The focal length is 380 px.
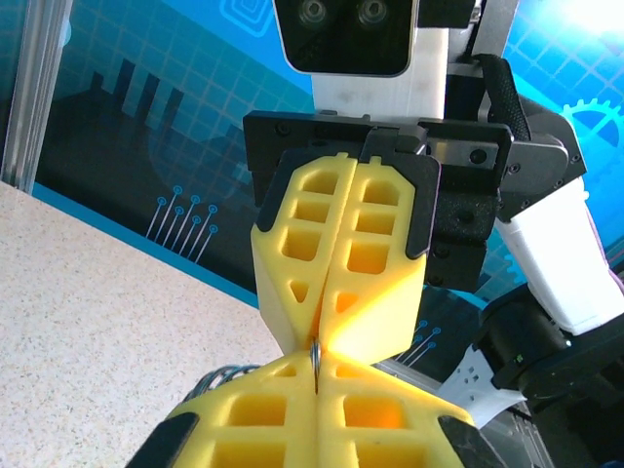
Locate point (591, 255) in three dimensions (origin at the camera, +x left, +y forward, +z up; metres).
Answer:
(-0.210, 0.282, -0.017)

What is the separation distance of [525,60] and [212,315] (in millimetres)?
660

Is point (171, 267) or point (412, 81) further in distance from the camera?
point (171, 267)

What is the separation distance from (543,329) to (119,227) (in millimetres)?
729

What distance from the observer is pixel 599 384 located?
364 millimetres

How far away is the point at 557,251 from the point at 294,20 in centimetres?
25.2

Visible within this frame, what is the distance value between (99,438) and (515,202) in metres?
0.522

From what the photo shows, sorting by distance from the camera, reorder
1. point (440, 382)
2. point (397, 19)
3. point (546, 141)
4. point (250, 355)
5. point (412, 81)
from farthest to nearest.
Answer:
point (440, 382) → point (250, 355) → point (546, 141) → point (412, 81) → point (397, 19)

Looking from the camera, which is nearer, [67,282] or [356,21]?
[356,21]

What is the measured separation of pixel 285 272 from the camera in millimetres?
100

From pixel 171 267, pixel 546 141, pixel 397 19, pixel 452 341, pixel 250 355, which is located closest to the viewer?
pixel 397 19

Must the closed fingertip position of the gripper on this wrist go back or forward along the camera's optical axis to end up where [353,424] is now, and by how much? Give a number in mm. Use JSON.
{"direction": "back", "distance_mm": 21}

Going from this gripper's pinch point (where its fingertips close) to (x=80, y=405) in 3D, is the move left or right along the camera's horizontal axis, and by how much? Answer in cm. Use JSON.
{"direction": "left", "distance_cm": 29.4}

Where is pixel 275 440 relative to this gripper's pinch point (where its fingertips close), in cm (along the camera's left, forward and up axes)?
(0.7, -3.5, 0.3)

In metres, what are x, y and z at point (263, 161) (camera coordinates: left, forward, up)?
(0.020, 0.156, 0.030)

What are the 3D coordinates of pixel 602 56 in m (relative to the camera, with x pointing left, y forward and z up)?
(-0.418, 0.541, 0.255)

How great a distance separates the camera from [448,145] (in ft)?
0.462

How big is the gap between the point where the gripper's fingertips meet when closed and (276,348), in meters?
0.659

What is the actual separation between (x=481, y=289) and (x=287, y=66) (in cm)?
56.3

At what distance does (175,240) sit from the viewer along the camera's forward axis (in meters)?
0.769

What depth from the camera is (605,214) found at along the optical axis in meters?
0.660

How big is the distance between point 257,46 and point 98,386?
0.537 metres

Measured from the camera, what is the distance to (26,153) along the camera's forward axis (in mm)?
678

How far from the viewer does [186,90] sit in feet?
2.039

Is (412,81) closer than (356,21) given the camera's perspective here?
No

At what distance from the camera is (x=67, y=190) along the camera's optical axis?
2.404 feet

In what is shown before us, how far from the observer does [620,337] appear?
31.4cm
